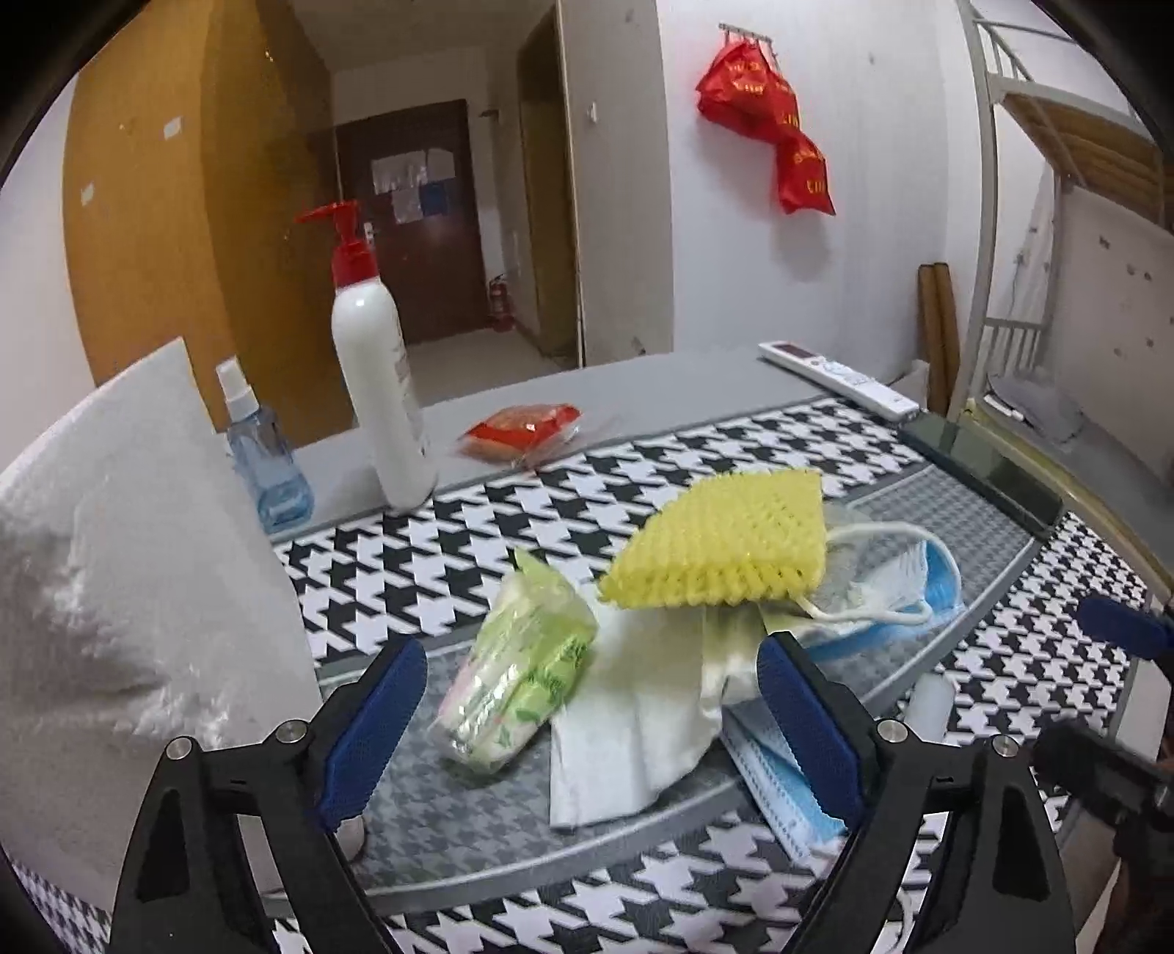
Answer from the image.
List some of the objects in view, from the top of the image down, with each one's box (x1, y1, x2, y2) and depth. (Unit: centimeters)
red plastic bag: [776, 131, 836, 216], 98.9 cm
white pump bottle: [299, 200, 438, 512], 21.9 cm
white remote control: [759, 342, 921, 422], 35.9 cm
blue spray bottle: [217, 357, 314, 534], 27.5 cm
red snack packet: [462, 404, 581, 462], 31.0 cm
yellow sponge: [599, 470, 826, 608], 13.9 cm
blue face mask: [804, 545, 966, 663], 10.2 cm
green tissue packet: [429, 550, 597, 773], 15.7 cm
white cloth: [550, 591, 765, 828], 15.5 cm
blue face mask: [721, 699, 845, 864], 14.5 cm

